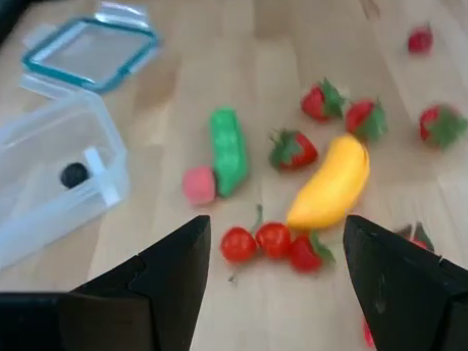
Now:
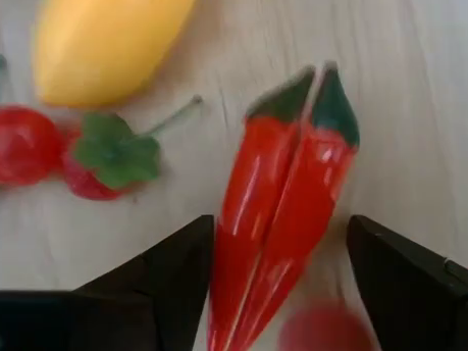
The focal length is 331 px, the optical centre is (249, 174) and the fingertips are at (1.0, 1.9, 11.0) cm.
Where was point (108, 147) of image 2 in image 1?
[319, 244]
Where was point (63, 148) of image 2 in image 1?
[294, 245]
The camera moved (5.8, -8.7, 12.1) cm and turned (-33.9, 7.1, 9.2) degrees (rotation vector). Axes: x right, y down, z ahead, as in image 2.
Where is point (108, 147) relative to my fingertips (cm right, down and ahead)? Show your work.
In image 1: (319, 244)
Lens distortion: small
Corrected for the turn = (319, 244) rotated by (33.9, -7.1, -9.2) degrees = (273, 32)
Shift in x = 273 - 108 = 165 px
Pixels from centre = 273 - 249 = 24 px
Depth = (focal length * move right - pixels from centre * move ahead) / shift = (331 * 5.8 - 24 * 12.1) / 165 = (1919.8 - 290.4) / 165 = 1629.4 / 165 = 9.9 cm
Right of the camera = (x - centre x) * depth / focal length = (108 - 249) * 9.9 / 331 = -4.2 cm
Down from the camera = (y - centre y) * depth / focal length = (147 - 174) * 9.9 / 331 = -0.8 cm
Offset = (right, down, depth) - fingertips = (-4.2, -0.8, 9.9) - (1.0, 1.9, 11.0) = (-5.2, -2.7, -1.1) cm
Would closing now pinch that exact spot? no
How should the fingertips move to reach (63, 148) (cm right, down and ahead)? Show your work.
In image 1: (294, 245)
Lens distortion: small
Corrected for the turn = (294, 245) rotated by (33.9, -7.1, -9.2) degrees = (248, 37)
Shift in x = 248 - 63 = 185 px
Pixels from centre = 248 - 249 = -1 px
Depth = (focal length * move right - pixels from centre * move ahead) / shift = (331 * 5.8 - (-1) * 12.1) / 185 = (1919.8 - (-12.1)) / 185 = 1931.9 / 185 = 10.4 cm
Right of the camera = (x - centre x) * depth / focal length = (63 - 249) * 10.4 / 331 = -5.8 cm
Down from the camera = (y - centre y) * depth / focal length = (148 - 174) * 10.4 / 331 = -0.8 cm
Offset = (right, down, depth) - fingertips = (-5.8, -0.8, 10.4) - (1.0, 1.9, 11.0) = (-6.8, -2.7, -0.6) cm
Would closing now pinch that exact spot? no
